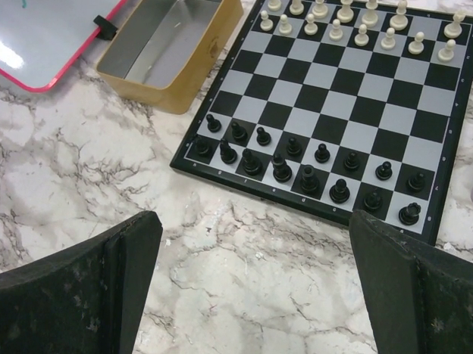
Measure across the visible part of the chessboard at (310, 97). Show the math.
Physical size ≈ 27.9 cm
Opposite edges: (217, 75), (459, 133)
Size in pixels = √((459 - 217)² + (133 - 75)²) = 249 px
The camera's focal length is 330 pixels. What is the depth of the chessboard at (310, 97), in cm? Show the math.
Depth = focal length · physical size / size in pixels = 330 · 27.9 / 249 = 37.0 cm
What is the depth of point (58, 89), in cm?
47.4
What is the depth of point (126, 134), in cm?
42.0
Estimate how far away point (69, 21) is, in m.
0.45
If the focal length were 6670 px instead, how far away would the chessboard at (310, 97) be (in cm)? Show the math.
Depth = focal length · physical size / size in pixels = 6670 · 27.9 / 249 = 747.4 cm
